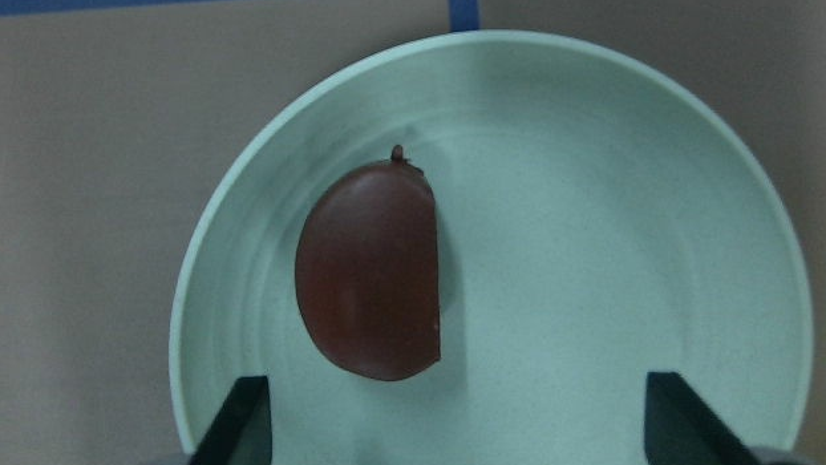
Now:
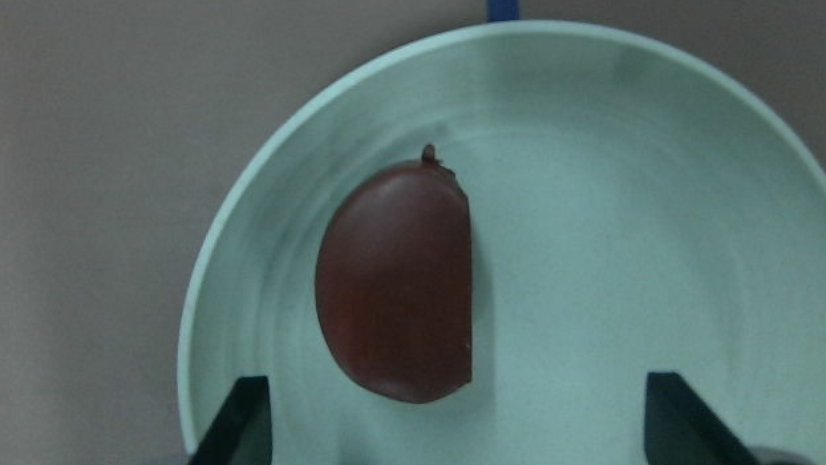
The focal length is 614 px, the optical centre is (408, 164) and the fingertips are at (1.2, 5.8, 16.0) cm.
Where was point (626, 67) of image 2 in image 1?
[577, 71]
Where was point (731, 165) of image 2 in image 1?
[677, 159]
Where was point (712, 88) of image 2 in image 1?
[657, 90]
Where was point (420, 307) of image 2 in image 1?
[391, 292]
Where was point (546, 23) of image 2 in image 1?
[503, 32]
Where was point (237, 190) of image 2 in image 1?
[220, 191]
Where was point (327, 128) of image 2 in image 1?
[303, 132]
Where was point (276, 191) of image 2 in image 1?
[258, 192]
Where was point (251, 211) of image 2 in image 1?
[235, 211]
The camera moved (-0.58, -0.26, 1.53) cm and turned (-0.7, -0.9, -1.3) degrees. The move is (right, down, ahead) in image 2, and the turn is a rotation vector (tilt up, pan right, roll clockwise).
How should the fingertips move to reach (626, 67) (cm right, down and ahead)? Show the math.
Same point in image 1: (577, 71)
Lens distortion: small
Corrected for the turn = (577, 71) rotated by (0.7, 0.9, 1.3) degrees = (590, 67)
Disparity in x = 590 - 626 = -36 px
Pixels from centre = 590 - 408 = 182 px
Depth = (focal length * move right - pixels from centre * move ahead) / disparity = (614 * (-0.58) - 182 * 1.53) / (-36) = (-356.12 - 278.46) / (-36) = -634.58 / (-36) = 17.6 cm
Right of the camera = (x - centre x) * depth / focal length = (626 - 408) * 17.6 / 614 = 6.2 cm
Down from the camera = (y - centre y) * depth / focal length = (67 - 164) * 17.6 / 614 = -2.8 cm
Offset = (right, down, depth) - fingertips = (6.2, -2.8, 17.6) - (1.2, 5.8, 16.0) = (5.0, -8.6, 1.6) cm
Between the fingers? no
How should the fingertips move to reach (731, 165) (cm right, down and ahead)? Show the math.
Same point in image 1: (677, 159)
Lens distortion: small
Corrected for the turn = (677, 159) rotated by (0.7, 0.9, 1.3) degrees = (689, 158)
Disparity in x = 689 - 731 = -42 px
Pixels from centre = 689 - 408 = 281 px
Depth = (focal length * move right - pixels from centre * move ahead) / disparity = (614 * (-0.58) - 281 * 1.53) / (-42) = (-356.12 - 429.93) / (-42) = -786.05 / (-42) = 18.7 cm
Right of the camera = (x - centre x) * depth / focal length = (731 - 408) * 18.7 / 614 = 9.8 cm
Down from the camera = (y - centre y) * depth / focal length = (165 - 164) * 18.7 / 614 = 0.0 cm
Offset = (right, down, depth) - fingertips = (9.8, 0.0, 18.7) - (1.2, 5.8, 16.0) = (8.6, -5.8, 2.7) cm
Between the fingers? no
